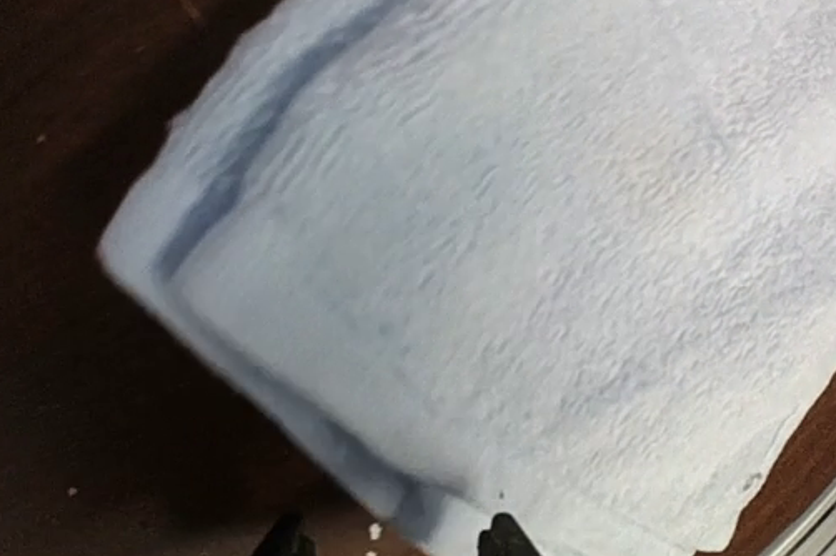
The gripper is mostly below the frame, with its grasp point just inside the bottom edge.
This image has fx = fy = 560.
Q: How far apart sideways are the gripper tips and the towel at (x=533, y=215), and in what direction in cm?
A: right: 2.4
Q: Along the direction of approach, how far does the towel lie ahead of the tips in cm?
A: 3.0
